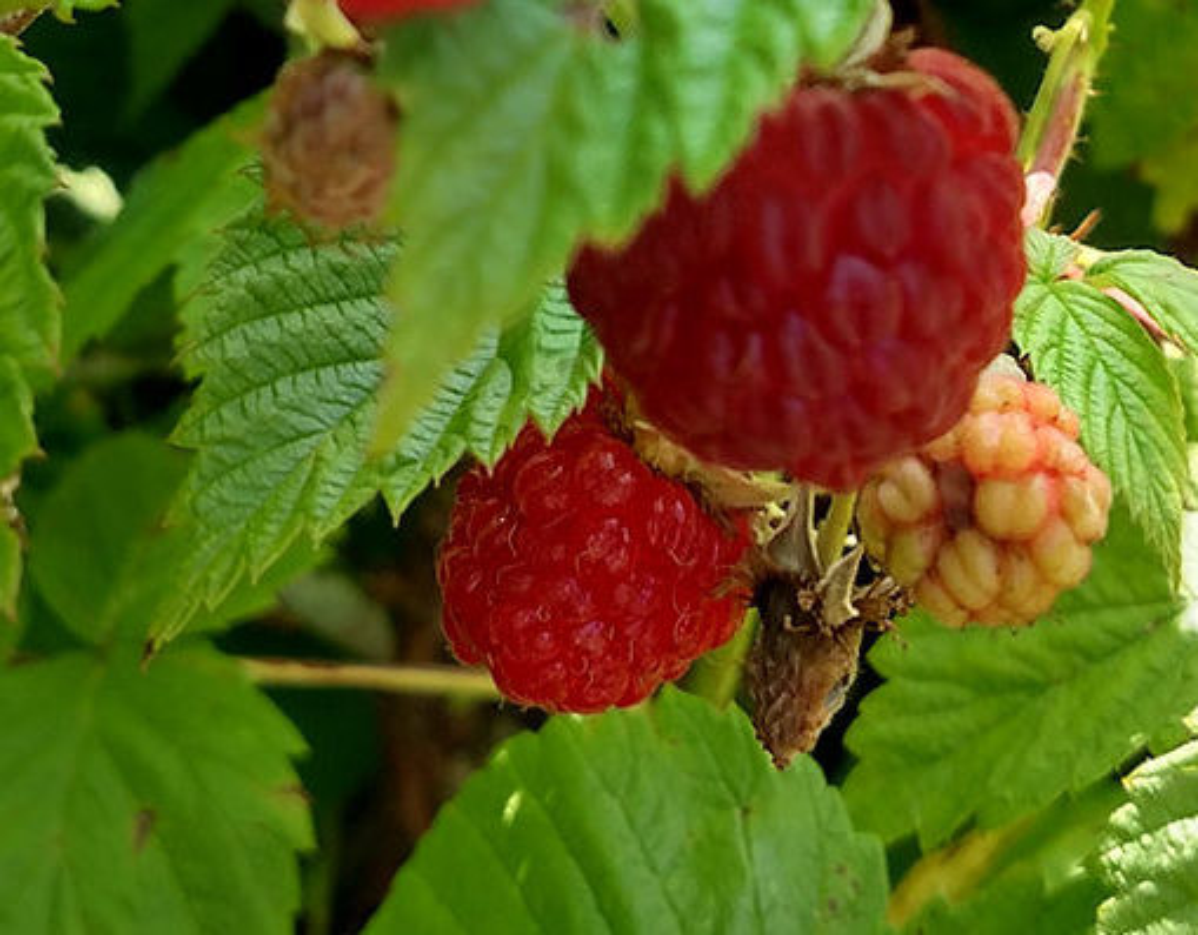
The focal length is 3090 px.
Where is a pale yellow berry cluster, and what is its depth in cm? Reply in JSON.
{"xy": [992, 509], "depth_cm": 15.9}
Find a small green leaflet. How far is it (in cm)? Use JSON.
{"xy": [325, 399], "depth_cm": 17.5}
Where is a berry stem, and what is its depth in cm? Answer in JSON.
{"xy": [373, 677], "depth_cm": 23.5}
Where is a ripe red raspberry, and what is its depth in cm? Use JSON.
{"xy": [824, 276], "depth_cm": 14.0}
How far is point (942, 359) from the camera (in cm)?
14.3
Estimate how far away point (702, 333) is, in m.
0.140
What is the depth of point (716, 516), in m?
0.174
